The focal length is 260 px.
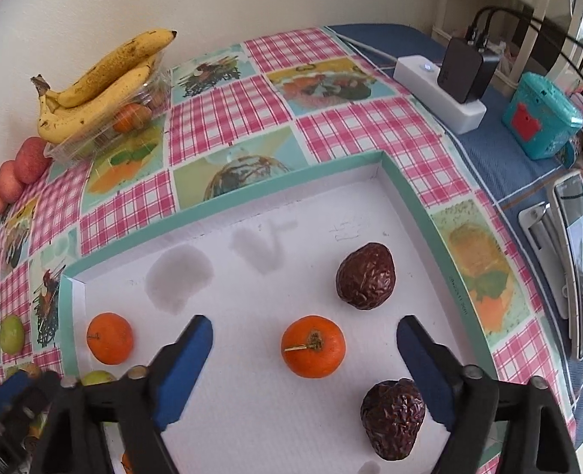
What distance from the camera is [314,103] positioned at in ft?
0.77

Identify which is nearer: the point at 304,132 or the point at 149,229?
the point at 149,229

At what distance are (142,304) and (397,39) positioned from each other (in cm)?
49.8

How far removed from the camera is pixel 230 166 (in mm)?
215

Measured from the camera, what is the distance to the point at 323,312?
0.16m

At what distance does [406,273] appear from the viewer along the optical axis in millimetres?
167

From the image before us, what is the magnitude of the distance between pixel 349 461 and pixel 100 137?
40.4 centimetres

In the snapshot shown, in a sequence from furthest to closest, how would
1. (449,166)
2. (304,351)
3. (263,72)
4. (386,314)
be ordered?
(263,72) > (449,166) > (386,314) > (304,351)

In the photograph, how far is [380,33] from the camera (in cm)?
32.8

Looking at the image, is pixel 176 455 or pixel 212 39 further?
pixel 212 39

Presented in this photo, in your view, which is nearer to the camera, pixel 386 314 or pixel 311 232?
pixel 386 314

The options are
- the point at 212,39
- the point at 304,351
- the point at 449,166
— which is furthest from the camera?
the point at 212,39

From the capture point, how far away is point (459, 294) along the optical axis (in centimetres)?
13.5

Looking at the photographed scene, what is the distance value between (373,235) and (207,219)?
0.12 metres

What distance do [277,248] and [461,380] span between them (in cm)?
14.3

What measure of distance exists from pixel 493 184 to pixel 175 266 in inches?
11.30

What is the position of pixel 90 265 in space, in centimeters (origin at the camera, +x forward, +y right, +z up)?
(17.5, -17.1, -2.2)

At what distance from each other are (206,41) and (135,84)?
6.55 inches

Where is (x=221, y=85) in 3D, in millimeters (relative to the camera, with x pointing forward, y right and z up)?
(286, -90, 192)

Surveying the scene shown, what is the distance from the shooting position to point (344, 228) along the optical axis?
0.606ft

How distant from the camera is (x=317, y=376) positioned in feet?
0.42

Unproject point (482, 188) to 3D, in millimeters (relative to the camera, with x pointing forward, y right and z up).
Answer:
(190, 173, 47)

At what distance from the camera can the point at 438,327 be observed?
0.488 ft
